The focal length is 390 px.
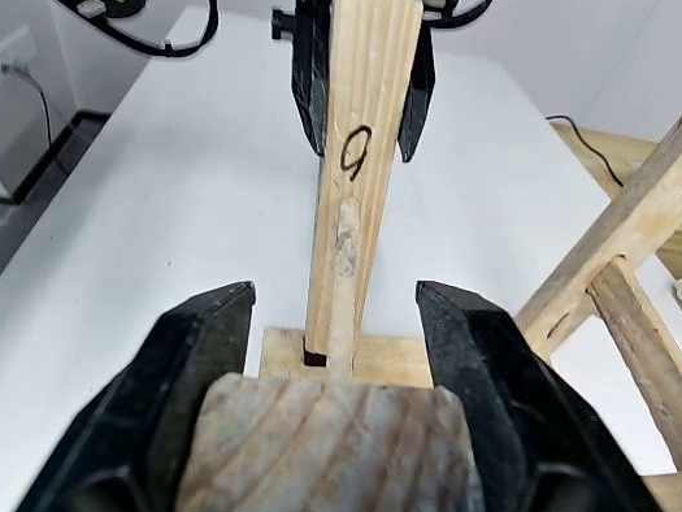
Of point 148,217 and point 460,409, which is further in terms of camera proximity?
point 148,217

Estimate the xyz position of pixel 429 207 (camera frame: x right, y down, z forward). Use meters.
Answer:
(0.104, -0.057, 0.477)

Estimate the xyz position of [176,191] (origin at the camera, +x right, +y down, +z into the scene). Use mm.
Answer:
(-177, -68, 421)

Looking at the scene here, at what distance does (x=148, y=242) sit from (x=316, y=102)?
259 mm

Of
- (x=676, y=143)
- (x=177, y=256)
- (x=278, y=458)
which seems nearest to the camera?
(x=278, y=458)

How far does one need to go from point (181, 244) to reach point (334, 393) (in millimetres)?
339

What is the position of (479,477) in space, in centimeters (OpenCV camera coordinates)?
(2.2, 3.5, 6.1)

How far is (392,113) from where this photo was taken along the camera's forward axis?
6.84 inches

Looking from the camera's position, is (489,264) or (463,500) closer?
(463,500)

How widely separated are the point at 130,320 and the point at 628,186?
0.333 m

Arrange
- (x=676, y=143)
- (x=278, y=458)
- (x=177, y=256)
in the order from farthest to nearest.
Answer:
1. (x=177, y=256)
2. (x=676, y=143)
3. (x=278, y=458)

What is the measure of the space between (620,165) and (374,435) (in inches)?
29.78

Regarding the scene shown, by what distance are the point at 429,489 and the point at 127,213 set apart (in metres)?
0.404

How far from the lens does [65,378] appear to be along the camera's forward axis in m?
0.262

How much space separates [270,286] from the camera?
35.1cm

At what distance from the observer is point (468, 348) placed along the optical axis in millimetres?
70

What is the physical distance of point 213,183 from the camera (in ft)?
1.453

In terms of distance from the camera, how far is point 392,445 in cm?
6.2

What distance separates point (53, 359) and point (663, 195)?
0.373 metres

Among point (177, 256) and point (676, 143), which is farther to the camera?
point (177, 256)

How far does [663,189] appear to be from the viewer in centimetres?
18.1

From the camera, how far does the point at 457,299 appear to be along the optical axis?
8.3 cm

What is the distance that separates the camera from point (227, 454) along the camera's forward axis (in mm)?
59
